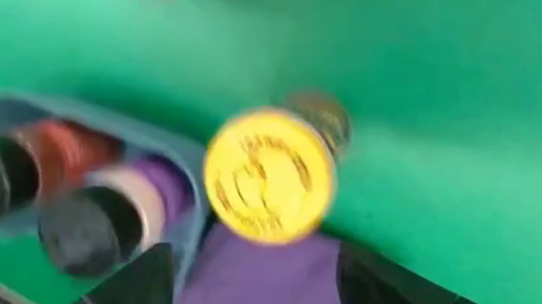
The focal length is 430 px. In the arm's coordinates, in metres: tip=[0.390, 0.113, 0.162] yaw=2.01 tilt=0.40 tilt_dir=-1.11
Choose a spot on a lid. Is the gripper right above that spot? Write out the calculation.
Lid: at (269, 175)
Going straight down, the gripper lands at: (313, 192)
Offset right in the picture ≈ -0.017 m
Offset up in the picture ≈ 0.005 m
Picture right, in the arm's axes = (cos(yaw), sin(yaw)) = (cos(2.01), sin(2.01)) = (-0.425, 0.905)
Picture up, in the arm's axes = (-sin(yaw), cos(yaw)) = (-0.905, -0.425)
Move = offset right × picture right + offset up × picture up = -0.017 × (-0.425, 0.905) + 0.005 × (-0.905, -0.425) = (0.003, -0.018) m
Target = tip + move = (0.390, 0.113) + (0.003, -0.018) = (0.393, 0.095) m
Distance to move = √(0.003² + (-0.018)²) = 0.018 m
Lined up (within 0.02 m)? 0.018 < 0.02, so yes
